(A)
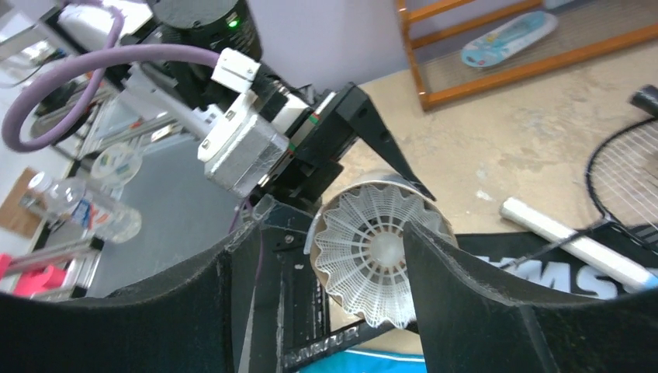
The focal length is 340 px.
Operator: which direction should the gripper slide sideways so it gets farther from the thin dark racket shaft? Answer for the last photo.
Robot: left
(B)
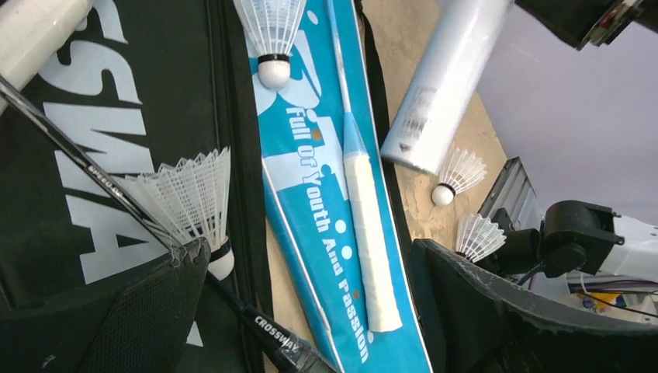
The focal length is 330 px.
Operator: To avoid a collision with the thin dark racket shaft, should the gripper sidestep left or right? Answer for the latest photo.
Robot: right
